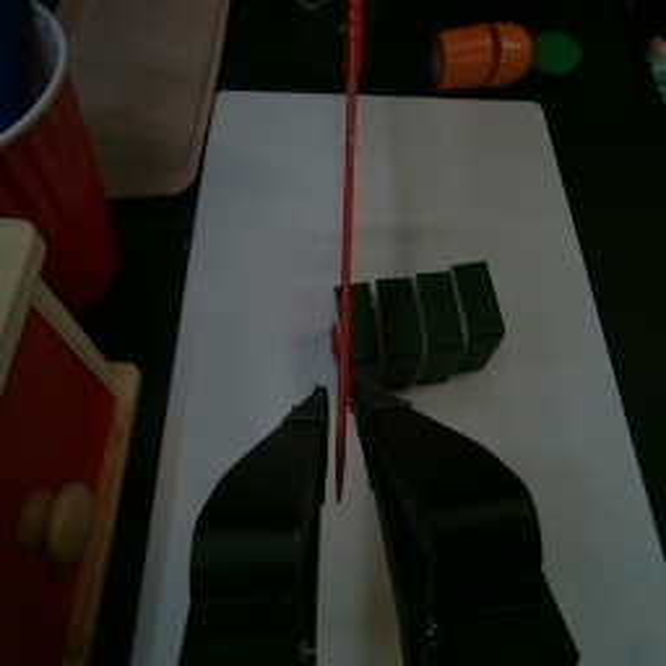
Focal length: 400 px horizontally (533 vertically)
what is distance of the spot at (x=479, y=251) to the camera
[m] 0.271 m
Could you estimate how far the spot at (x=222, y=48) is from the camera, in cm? 35.8 cm
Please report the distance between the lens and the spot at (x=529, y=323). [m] 0.249 m
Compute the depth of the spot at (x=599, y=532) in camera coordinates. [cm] 20.2 cm
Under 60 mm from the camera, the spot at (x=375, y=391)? no
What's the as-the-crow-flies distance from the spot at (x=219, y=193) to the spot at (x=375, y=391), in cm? 21.2 cm
